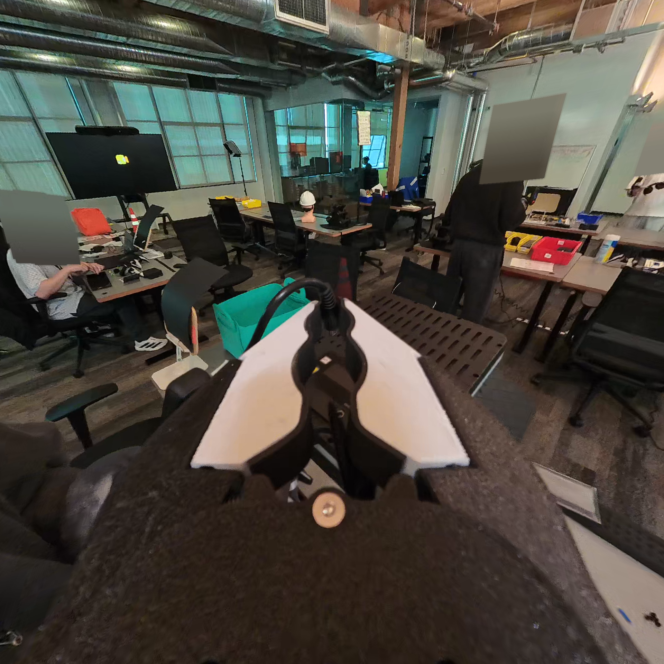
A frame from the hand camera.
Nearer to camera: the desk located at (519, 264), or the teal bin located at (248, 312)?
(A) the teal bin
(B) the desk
(A) the teal bin
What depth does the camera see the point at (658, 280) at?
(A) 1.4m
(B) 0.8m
(A) 1.4m
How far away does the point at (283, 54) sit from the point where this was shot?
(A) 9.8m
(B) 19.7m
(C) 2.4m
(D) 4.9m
(D) 4.9m
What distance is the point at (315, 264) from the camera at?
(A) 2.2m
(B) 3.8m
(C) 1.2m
(A) 2.2m
